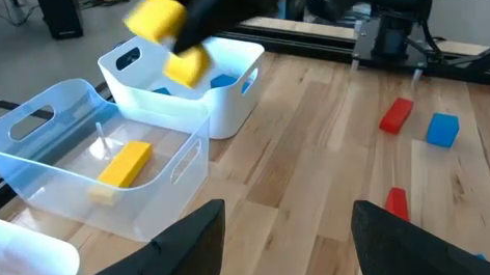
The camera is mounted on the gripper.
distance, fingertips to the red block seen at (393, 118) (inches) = 15
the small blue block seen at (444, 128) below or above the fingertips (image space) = above
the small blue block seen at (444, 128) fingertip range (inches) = 15
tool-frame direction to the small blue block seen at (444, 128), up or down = down
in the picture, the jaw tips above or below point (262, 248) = above
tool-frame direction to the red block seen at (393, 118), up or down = down
